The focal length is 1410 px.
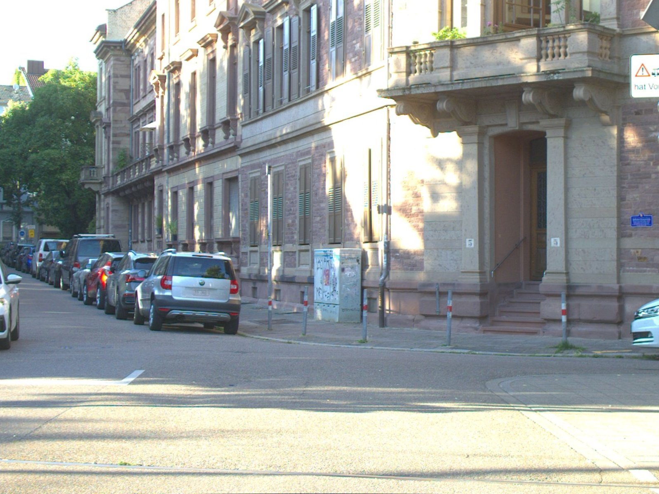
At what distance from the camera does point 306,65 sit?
121 feet

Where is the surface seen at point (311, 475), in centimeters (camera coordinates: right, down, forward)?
(-12, 156, 969)

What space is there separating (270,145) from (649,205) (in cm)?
1712

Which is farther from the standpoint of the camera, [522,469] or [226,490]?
[522,469]

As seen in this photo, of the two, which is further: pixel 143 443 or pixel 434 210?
pixel 434 210

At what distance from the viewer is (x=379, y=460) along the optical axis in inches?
401

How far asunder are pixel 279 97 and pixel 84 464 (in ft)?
101

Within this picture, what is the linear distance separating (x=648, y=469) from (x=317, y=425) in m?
3.19

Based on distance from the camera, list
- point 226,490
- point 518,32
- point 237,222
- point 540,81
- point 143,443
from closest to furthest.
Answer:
1. point 226,490
2. point 143,443
3. point 540,81
4. point 518,32
5. point 237,222

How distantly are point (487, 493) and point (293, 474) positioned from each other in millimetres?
1443

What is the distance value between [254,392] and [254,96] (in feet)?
93.4

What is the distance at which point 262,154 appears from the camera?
4100 cm

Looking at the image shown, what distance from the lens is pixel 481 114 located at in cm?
2734

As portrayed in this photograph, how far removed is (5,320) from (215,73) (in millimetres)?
29540

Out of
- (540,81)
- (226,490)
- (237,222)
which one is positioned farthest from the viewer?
(237,222)

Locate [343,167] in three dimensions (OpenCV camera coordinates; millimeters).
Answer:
(326, -1865, 33435)

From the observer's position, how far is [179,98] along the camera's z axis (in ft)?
186

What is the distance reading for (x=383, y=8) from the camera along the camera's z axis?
30458mm

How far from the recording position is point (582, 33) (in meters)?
24.8

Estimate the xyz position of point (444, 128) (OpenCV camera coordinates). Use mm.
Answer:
(2297, -2350, 28185)

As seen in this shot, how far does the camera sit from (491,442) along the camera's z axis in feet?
37.4

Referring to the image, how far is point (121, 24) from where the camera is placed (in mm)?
79197

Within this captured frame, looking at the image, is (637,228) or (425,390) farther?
(637,228)
